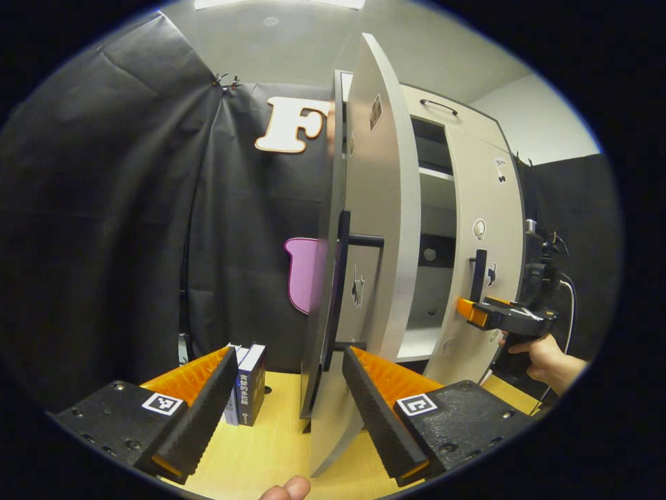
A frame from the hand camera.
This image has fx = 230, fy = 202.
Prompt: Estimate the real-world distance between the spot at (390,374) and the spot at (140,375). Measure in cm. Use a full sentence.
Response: Measured point to point, the spot at (390,374) and the spot at (140,375) are 74.1 cm apart.

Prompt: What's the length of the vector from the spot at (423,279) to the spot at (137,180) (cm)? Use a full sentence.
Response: The spot at (137,180) lies at a distance from the spot at (423,279) of about 88.1 cm.

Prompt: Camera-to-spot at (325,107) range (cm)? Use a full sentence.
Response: Measured from the camera, the spot at (325,107) is 68.3 cm away.

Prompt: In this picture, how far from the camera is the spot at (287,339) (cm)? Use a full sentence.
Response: The spot at (287,339) is at a depth of 68.3 cm.

